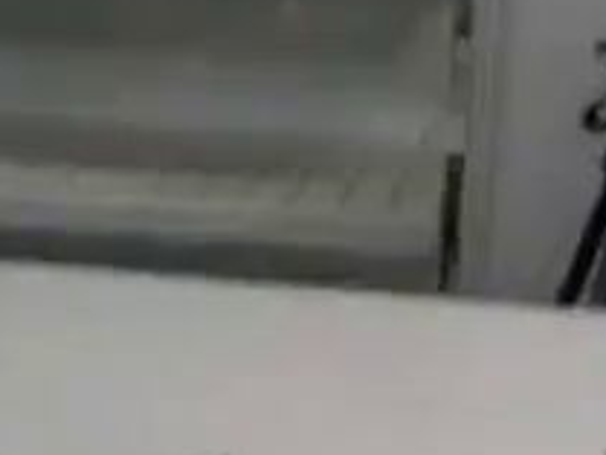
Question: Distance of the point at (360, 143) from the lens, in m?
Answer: approx. 1.367 m

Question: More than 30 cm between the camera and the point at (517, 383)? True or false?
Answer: true

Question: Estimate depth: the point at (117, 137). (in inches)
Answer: approx. 54.9 in

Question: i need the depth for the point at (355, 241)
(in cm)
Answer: approx. 104.4 cm

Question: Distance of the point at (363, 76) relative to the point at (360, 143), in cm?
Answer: approx. 9.7 cm

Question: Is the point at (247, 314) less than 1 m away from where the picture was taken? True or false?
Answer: true

